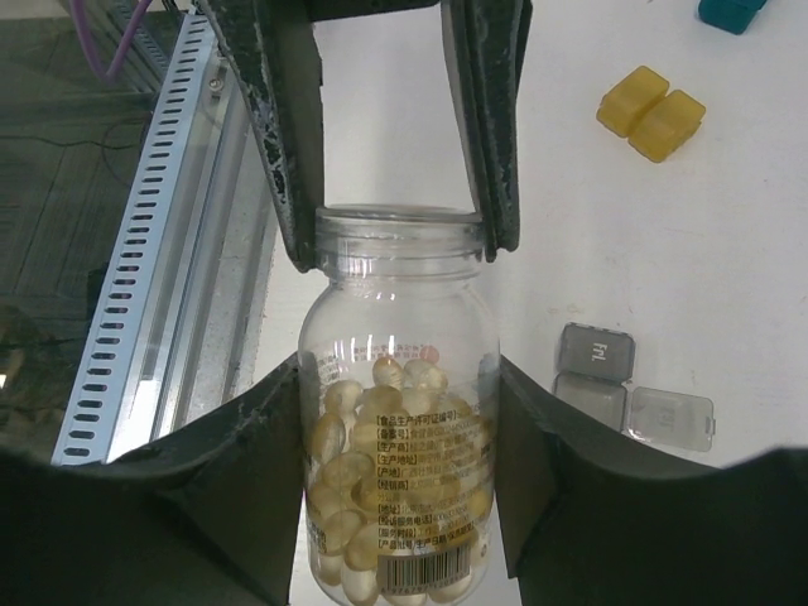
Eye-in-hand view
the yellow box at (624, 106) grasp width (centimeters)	2.8
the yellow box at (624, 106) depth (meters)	0.328
